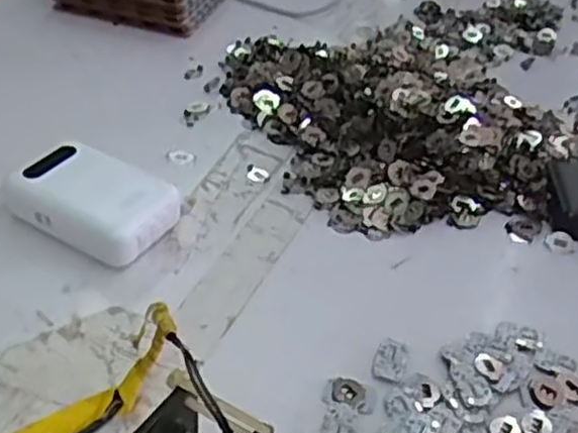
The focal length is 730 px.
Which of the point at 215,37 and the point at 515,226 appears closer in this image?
the point at 515,226

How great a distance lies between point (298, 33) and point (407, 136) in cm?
24.7

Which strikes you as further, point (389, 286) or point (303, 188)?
point (303, 188)

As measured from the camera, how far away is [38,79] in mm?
633

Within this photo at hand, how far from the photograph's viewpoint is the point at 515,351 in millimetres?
444

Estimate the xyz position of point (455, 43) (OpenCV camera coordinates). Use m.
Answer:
(0.176, -0.182, 0.766)

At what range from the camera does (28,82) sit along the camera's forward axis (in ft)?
2.07

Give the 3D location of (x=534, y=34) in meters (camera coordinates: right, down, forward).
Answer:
(0.277, -0.205, 0.816)

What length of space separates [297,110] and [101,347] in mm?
268

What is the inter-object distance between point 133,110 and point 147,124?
2.0 centimetres

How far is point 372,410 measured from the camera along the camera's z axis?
40.9 centimetres

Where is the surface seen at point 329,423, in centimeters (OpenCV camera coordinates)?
(2.3, 11.3, 40.0)

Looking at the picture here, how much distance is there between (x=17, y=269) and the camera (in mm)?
478

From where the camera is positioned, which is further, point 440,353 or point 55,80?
point 55,80

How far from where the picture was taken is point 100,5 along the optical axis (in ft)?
2.45

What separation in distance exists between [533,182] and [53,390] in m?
0.38

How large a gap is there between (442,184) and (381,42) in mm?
249

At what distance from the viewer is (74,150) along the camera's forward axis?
52.2 cm

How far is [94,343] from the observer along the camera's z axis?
1.441ft

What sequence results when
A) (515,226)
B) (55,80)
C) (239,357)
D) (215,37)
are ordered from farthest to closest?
1. (215,37)
2. (55,80)
3. (515,226)
4. (239,357)

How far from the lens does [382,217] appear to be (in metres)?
0.54

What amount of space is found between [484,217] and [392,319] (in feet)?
0.45

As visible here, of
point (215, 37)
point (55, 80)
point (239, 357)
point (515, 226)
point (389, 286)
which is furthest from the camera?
point (215, 37)
